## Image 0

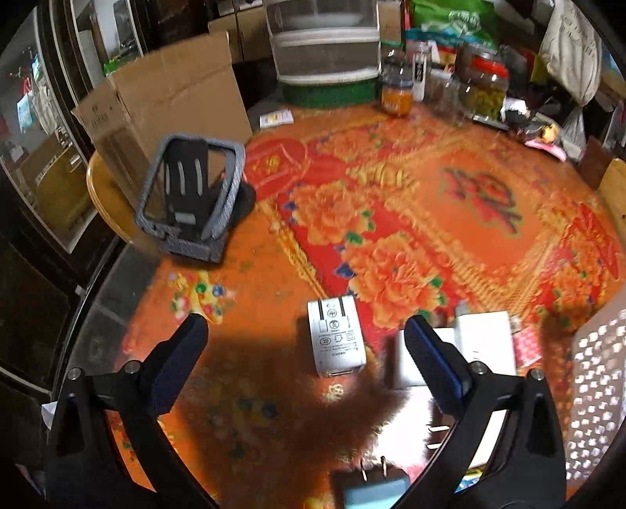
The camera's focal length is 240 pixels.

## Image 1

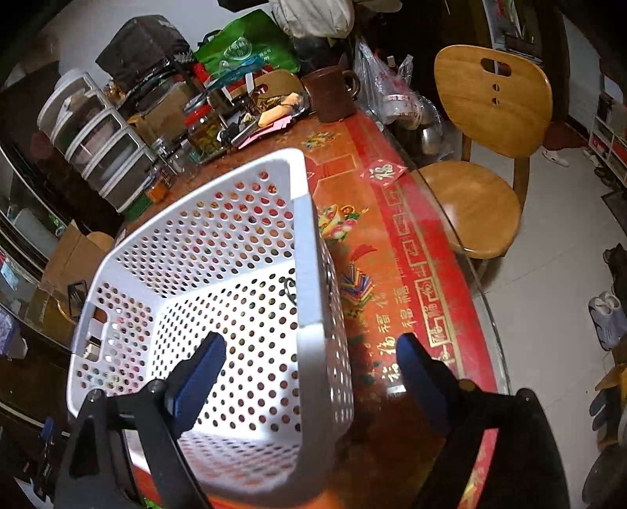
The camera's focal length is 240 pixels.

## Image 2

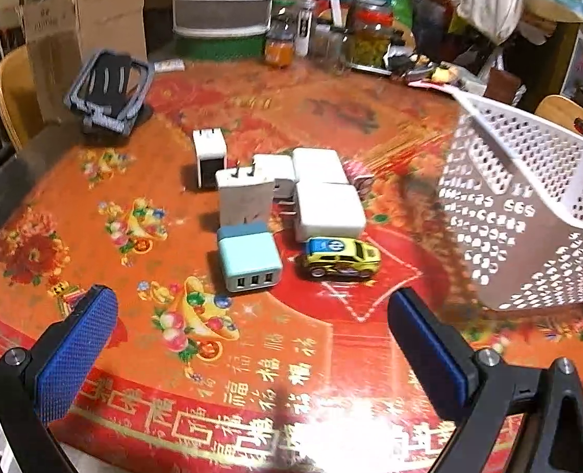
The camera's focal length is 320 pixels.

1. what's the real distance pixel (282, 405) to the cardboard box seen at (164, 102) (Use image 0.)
Around 33.4 centimeters
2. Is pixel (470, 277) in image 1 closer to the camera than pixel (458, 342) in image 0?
No
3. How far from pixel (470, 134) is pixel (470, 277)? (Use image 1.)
Around 73.0 centimeters
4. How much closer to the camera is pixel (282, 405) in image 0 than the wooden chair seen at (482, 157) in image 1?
95.2 centimeters
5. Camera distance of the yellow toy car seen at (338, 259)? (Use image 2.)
Around 26.5 centimeters
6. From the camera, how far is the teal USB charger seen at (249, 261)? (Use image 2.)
Around 24.1 centimeters
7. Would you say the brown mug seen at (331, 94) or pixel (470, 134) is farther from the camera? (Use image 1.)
Pixel (470, 134)
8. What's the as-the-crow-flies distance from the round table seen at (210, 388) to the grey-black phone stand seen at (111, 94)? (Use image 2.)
Around 40.0 centimeters
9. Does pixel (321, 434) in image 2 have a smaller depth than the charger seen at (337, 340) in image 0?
No
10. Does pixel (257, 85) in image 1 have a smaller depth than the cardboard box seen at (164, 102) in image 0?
No
